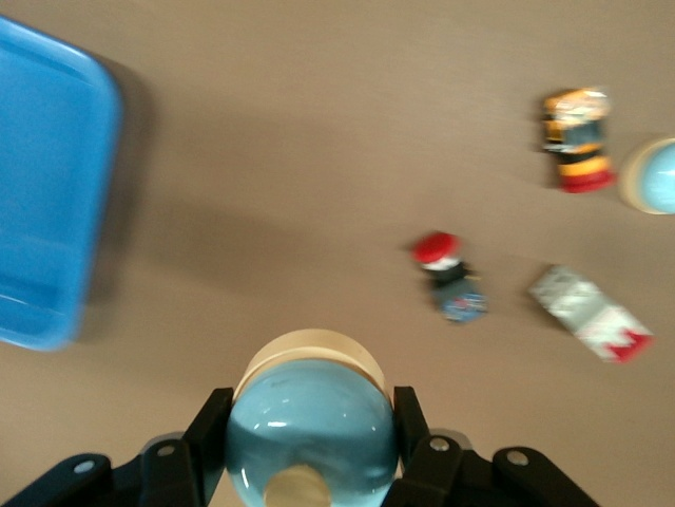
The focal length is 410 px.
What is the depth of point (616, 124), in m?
0.330
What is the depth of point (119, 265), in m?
0.375
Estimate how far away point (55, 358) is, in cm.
41.0
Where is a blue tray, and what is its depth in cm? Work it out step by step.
Location: (59, 99)
Edges: (60, 41), (60, 346)
Size in the image = 346 - 41 = 305 px
Physical size ≈ 25.4 cm
Distance from the camera = focal length · physical size / size in the image = 410 · 25.4 / 305 = 34.1 cm
